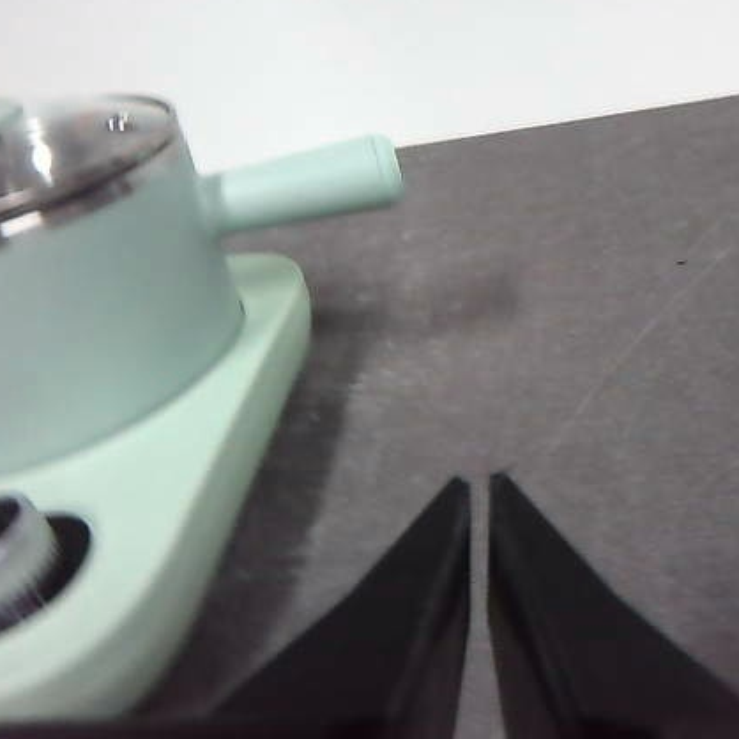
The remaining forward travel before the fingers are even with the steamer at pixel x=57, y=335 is 0.15 m.
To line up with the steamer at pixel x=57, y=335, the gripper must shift left.
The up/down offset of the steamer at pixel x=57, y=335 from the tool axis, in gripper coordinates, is 0.04 m down.
